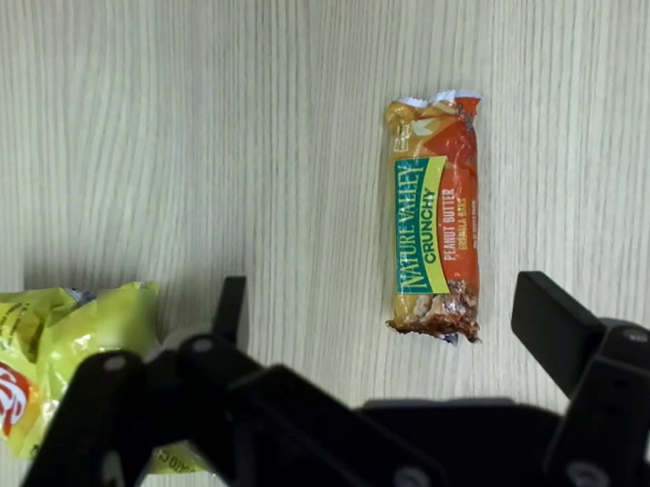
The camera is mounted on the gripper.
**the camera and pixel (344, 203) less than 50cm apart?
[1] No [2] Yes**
2

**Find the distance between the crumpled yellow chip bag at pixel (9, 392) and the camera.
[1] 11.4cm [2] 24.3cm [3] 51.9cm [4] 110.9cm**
2

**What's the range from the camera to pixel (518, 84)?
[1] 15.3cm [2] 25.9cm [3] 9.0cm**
2

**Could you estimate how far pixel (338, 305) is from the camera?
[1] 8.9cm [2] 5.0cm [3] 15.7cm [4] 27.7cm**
4

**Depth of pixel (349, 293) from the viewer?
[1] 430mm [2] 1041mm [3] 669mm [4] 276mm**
4

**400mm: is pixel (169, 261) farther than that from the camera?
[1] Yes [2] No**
2

